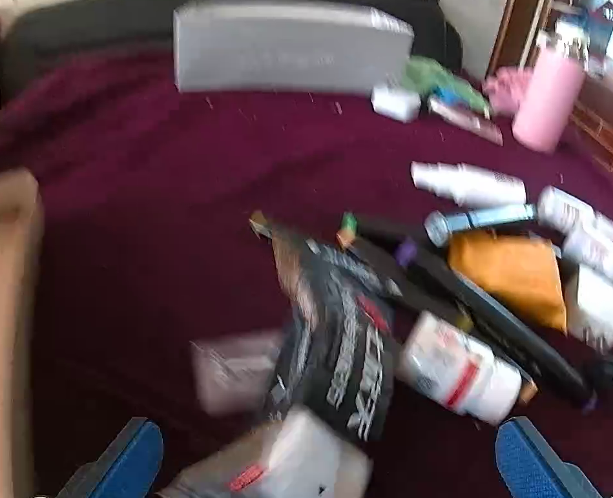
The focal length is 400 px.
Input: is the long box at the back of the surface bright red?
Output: No, the long box at the back is light grey.
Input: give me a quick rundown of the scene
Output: A cluttered surface covered in dark cloth, with a crumpled black packet in front and pens, small containers and an orange packet to its right. A long box and a drinks-style bottle sit further back. The tips of two blue gripper fingers show at the bottom, and the image is a bit blurry.
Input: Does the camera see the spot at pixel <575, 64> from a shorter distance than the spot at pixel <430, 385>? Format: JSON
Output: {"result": false}
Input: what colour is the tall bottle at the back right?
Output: It's pink.
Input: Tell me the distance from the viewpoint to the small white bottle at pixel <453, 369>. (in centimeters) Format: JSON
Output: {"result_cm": 16.8}
